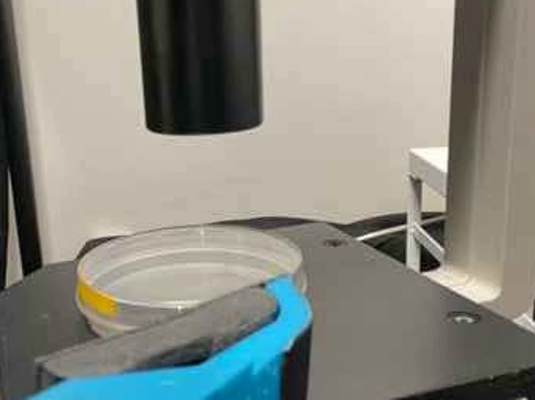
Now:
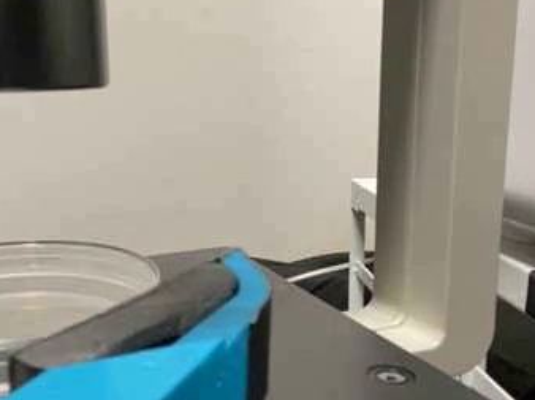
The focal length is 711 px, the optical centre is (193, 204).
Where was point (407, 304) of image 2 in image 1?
[472, 267]
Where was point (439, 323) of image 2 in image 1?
[497, 281]
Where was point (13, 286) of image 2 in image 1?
[183, 258]
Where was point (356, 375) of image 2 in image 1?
[436, 319]
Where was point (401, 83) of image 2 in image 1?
[467, 101]
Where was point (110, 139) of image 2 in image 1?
hidden
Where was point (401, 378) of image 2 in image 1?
[471, 320]
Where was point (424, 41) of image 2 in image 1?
[486, 72]
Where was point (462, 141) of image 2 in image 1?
[515, 147]
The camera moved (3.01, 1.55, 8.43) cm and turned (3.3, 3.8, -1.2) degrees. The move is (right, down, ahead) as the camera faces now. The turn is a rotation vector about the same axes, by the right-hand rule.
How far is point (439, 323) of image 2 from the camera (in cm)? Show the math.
In image 1: (497, 281)
Lens distortion: small
With the camera's turn undone = (497, 281) rotated by (-3.3, -3.8, 1.2) degrees = (443, 326)
Shift in x = 443 − 439 = 4 px, too small to triangulate
Depth ≈ 22.4 cm
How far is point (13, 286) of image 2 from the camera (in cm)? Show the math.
In image 1: (183, 258)
Lens distortion: small
With the camera's turn undone = (183, 258) rotated by (-3.3, -3.8, 1.2) degrees = (134, 299)
Shift in x = 134 − 13 = 121 px
Pixels from centre = 134 − 193 = -59 px
Depth = (focal length × move right − pixels from centre × move ahead) ÷ shift = (711 × 3.01 − (-59) × 8.43) ÷ 121 = (2140.11 − (-497.37)) ÷ 121 = 2637.48 ÷ 121 = 21.8 cm
